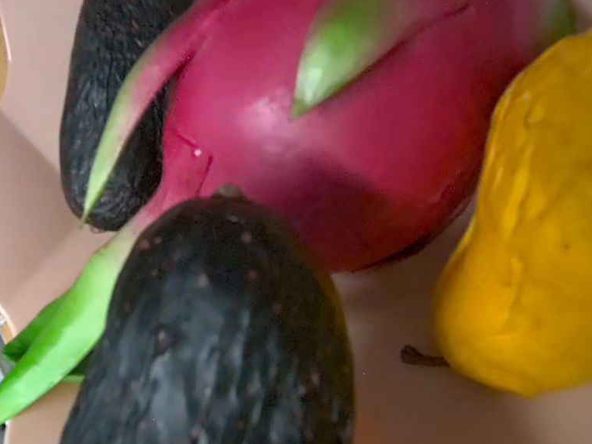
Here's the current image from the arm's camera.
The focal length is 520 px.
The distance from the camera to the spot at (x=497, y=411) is 14.5 cm.
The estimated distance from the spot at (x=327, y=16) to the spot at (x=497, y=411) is 10.0 cm.
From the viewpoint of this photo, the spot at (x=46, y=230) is 16.8 cm away.
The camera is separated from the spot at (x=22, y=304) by 15.5 cm.
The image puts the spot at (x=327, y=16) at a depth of 10.9 cm.
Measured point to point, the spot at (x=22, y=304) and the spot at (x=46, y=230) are 2.6 cm apart.
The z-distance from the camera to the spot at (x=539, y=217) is 10.9 cm.
